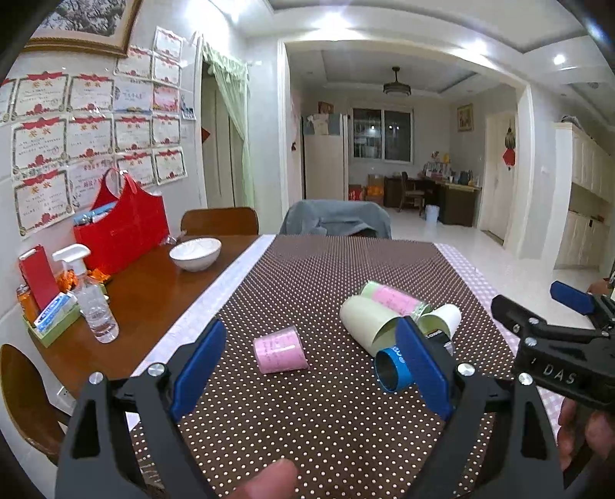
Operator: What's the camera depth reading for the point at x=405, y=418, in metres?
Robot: 0.24 m or so.
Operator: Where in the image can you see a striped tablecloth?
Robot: I can't answer that: there isn't a striped tablecloth in the photo.
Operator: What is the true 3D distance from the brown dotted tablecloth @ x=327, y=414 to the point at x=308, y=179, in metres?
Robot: Straight line: 3.99 m.
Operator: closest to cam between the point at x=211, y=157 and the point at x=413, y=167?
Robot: The point at x=211, y=157 is in front.
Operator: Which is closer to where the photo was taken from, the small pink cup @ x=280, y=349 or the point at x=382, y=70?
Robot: It's the small pink cup @ x=280, y=349.
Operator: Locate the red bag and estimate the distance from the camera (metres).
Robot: x=122, y=227, 0.66 m
